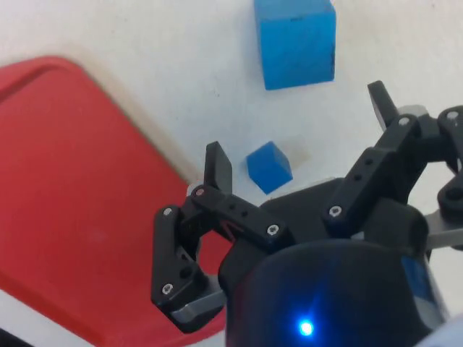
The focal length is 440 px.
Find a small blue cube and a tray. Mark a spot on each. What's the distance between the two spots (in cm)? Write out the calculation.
Small blue cube: pixel (269, 166), depth ≈ 38.1 cm
Tray: pixel (64, 189), depth ≈ 42.4 cm
Offset in the image plane ≈ 19.4 cm
Depth offset = 42.4 − 38.1 = 4.3 cm
Total distance = √(offset in the image plane² + depth offset²) = √(19.4² + 4.3²) = 19.9 cm
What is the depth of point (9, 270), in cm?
49.7
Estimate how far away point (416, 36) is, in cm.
34.1
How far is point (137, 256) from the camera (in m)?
0.49
